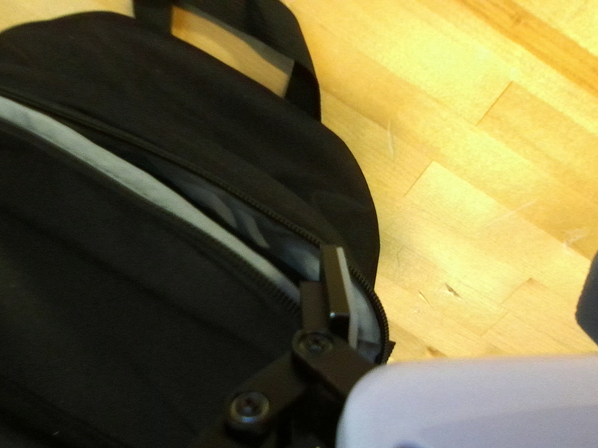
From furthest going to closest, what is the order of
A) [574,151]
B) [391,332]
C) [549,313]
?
[391,332]
[549,313]
[574,151]

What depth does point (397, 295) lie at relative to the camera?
0.31m

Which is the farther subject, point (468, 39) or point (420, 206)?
point (420, 206)

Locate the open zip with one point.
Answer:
(266, 213)

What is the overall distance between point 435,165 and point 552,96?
6.7cm

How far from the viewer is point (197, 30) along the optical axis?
261 mm

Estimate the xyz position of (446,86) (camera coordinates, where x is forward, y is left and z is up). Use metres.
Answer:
(0.244, -0.081, 0.075)

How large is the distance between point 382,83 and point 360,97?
0.048ft

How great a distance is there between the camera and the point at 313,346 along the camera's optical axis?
104 mm

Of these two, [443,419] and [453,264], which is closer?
[443,419]

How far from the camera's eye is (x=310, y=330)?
0.11 m

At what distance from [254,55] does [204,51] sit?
0.03m

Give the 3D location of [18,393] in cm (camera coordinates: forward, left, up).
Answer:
(25.8, 17.0, -10.2)

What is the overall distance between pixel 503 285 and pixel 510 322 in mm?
30

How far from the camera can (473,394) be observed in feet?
0.24

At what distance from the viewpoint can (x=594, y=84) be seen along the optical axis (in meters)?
0.23

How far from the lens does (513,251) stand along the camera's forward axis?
0.27 meters

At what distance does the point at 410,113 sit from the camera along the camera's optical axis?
254 millimetres
